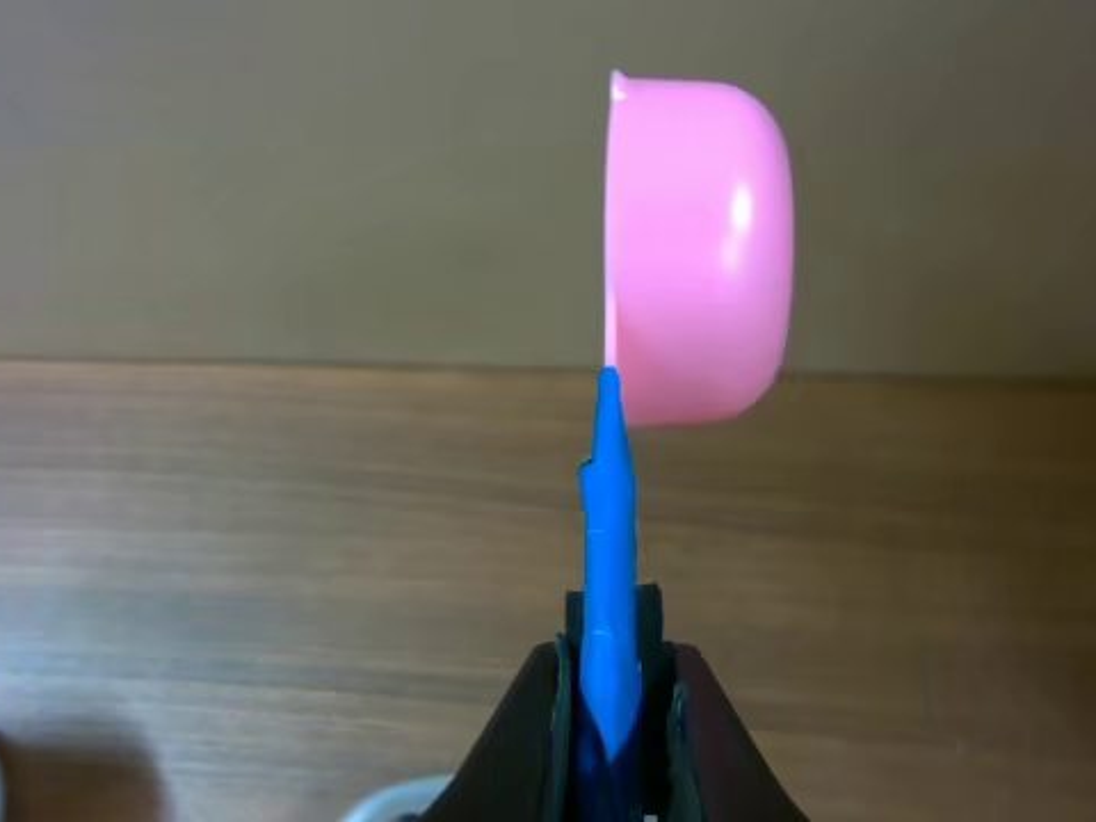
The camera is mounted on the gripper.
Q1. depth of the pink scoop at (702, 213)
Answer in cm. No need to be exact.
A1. 13 centimeters

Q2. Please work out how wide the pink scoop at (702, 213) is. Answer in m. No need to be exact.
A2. 0.03 meters

